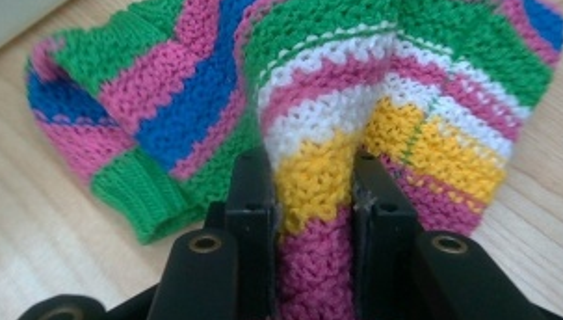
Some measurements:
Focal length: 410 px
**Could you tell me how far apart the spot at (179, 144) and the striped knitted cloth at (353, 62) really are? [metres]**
0.044 metres

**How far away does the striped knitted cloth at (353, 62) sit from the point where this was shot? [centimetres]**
7.7 centimetres

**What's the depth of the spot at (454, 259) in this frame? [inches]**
2.6 inches

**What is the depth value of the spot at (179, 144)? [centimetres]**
9.4 centimetres

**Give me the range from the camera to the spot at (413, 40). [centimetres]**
9.3 centimetres

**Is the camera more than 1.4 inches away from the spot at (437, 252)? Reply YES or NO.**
YES

